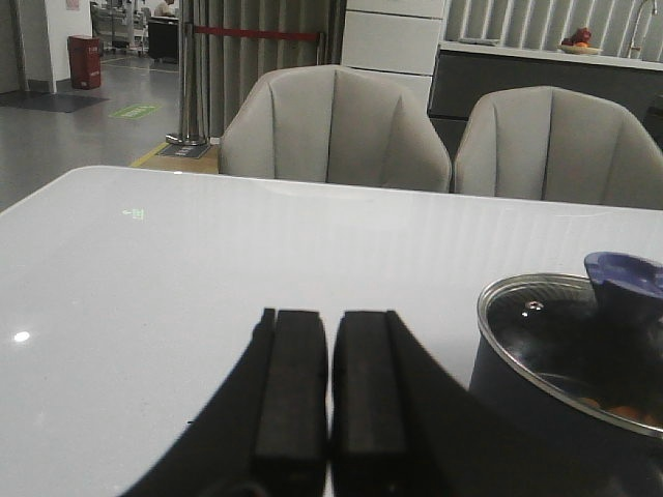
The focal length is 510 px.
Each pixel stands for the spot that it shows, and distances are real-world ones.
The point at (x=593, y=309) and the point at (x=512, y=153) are 88.0 centimeters apart.
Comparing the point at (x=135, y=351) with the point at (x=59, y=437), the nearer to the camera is the point at (x=59, y=437).
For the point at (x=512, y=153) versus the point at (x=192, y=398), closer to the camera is the point at (x=192, y=398).
